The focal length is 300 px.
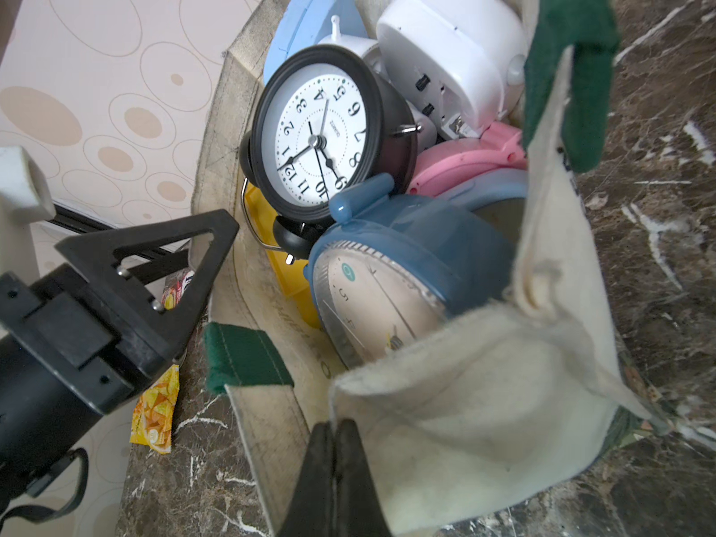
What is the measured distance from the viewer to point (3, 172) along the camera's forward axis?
0.133 metres

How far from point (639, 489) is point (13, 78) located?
0.833 m

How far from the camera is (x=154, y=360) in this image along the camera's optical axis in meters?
0.129

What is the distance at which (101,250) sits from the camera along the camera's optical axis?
0.130 m

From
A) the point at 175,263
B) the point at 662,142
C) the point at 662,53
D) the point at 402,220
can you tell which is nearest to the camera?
the point at 402,220

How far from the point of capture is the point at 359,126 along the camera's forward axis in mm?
150

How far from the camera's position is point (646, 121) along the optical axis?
274 mm

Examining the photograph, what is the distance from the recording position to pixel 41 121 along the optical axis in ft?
1.539

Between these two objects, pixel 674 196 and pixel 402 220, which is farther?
pixel 674 196

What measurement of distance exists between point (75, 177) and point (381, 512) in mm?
802

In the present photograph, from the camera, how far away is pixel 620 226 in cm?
25.8

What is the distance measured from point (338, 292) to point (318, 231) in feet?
0.136

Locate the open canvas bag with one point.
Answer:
(465, 396)

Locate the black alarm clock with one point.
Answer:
(316, 138)

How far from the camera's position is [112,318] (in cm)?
12.6

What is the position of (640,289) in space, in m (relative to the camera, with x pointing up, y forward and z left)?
(-0.014, 0.239, -0.206)

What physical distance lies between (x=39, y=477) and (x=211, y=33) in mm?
514

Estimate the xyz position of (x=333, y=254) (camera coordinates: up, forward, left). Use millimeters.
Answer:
(6, 139, 12)

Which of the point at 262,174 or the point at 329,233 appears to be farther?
the point at 262,174
